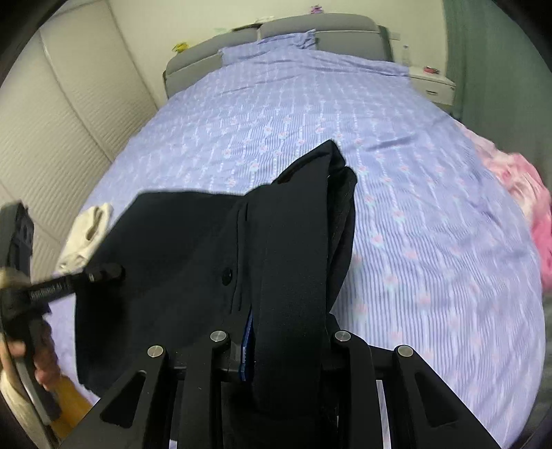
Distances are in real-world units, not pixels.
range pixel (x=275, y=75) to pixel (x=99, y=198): 109 centimetres.
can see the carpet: Nope.
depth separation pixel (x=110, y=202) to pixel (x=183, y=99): 53 centimetres.
